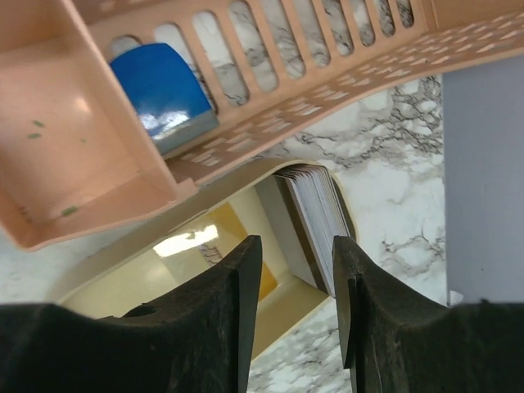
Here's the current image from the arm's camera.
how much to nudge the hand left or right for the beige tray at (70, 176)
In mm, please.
123 mm to the left.
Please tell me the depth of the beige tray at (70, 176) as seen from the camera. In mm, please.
188 mm.
